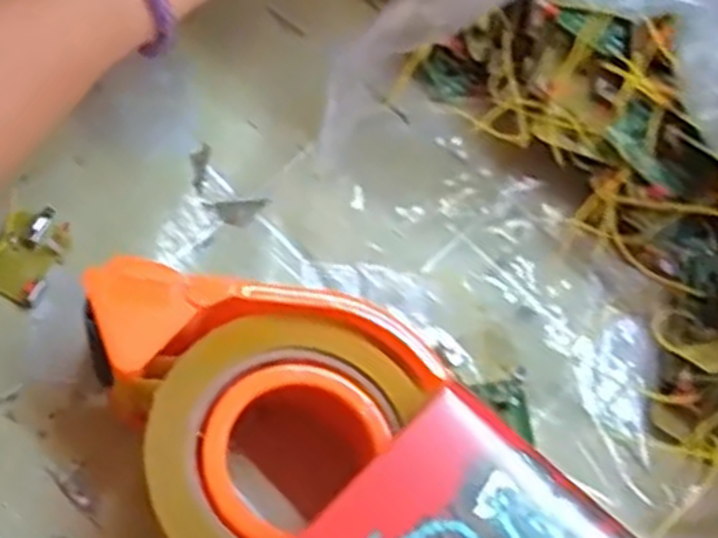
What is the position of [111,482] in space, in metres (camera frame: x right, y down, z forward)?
(-0.107, 0.093, 0.363)

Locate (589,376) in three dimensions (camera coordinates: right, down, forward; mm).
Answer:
(98, 49, 428)

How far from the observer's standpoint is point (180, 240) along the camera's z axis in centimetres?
41.3

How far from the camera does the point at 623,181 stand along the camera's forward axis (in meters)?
0.44

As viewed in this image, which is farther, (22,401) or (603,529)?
(22,401)

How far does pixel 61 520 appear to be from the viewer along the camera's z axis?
1.147ft

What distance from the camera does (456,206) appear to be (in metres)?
0.45

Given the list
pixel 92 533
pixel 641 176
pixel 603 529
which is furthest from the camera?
pixel 641 176

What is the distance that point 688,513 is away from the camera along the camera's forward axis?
1.321 ft

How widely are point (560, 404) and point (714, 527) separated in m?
0.08

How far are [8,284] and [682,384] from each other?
0.30 metres

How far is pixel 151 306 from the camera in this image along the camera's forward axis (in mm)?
320

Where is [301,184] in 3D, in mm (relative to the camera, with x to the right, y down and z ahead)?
(-31, -41, 437)

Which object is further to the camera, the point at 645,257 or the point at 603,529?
the point at 645,257

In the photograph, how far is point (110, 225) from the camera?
0.41m

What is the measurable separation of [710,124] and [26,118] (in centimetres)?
27.3

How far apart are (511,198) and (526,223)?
15 mm

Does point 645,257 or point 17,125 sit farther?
point 645,257

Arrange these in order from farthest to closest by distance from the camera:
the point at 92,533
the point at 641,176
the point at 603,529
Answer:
the point at 641,176, the point at 92,533, the point at 603,529

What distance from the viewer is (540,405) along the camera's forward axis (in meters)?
0.42

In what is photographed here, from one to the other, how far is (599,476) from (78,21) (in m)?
0.29

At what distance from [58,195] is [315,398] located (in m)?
0.16

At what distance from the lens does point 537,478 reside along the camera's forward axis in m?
0.31
